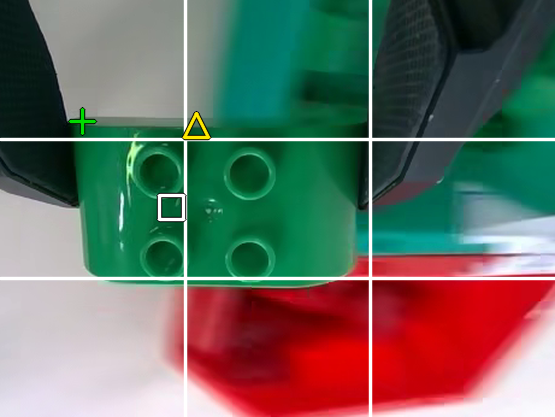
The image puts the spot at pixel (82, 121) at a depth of 9.5cm.
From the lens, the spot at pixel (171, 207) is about 8.9cm away.
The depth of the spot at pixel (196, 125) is 8.8cm.
